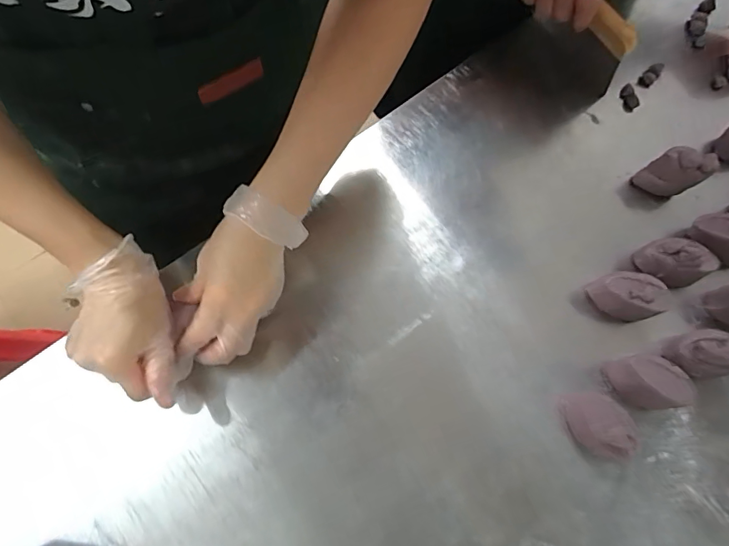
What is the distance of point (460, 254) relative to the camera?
46.8 centimetres

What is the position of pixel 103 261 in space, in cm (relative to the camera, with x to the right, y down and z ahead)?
(-20.7, -0.9, 34.4)

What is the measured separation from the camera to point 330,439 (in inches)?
15.94

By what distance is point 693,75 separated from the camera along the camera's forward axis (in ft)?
1.915

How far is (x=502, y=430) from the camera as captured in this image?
1.374 ft

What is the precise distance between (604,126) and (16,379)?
27.76 inches

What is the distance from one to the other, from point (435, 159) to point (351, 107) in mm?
173

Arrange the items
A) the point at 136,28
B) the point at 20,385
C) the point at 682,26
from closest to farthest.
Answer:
the point at 136,28 < the point at 20,385 < the point at 682,26

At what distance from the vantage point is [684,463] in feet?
1.402

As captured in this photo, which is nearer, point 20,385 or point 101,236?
point 101,236

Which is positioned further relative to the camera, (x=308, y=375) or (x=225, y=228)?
(x=308, y=375)

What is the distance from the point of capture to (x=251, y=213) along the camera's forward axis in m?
0.359

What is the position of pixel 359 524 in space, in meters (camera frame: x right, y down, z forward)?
(-0.004, 0.221, 0.383)

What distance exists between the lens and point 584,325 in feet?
1.588

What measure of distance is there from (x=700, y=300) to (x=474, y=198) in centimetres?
26.3

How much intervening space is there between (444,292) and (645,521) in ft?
0.891

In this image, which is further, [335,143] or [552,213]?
[552,213]

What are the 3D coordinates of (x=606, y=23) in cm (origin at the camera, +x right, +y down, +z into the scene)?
(24.7, -25.5, 45.2)

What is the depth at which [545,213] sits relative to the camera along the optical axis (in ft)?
1.727

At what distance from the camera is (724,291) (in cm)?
45.0

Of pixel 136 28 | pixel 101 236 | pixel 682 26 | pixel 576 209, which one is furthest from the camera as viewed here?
pixel 682 26

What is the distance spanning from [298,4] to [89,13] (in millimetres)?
188

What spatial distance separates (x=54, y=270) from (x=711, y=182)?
1.522 m
